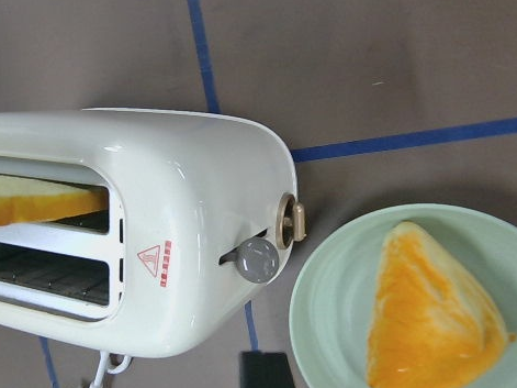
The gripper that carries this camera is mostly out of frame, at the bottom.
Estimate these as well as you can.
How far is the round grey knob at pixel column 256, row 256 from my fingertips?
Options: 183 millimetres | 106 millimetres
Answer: 106 millimetres
